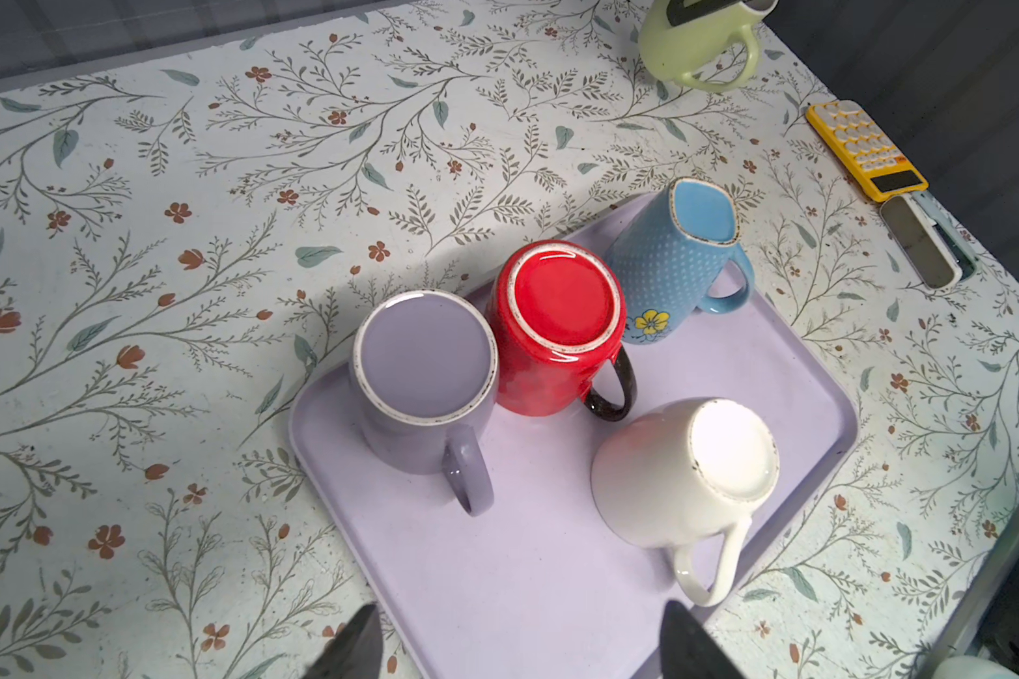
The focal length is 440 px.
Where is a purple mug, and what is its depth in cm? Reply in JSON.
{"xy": [426, 364], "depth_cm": 22.7}
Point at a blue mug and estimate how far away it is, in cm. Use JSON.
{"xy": [673, 257], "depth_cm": 28.3}
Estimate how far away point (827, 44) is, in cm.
57.6
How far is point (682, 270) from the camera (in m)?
0.288
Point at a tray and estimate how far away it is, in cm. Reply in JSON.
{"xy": [538, 561], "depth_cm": 28.6}
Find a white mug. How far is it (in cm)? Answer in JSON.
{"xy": [686, 473], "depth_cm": 22.5}
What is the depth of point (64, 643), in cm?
22.7
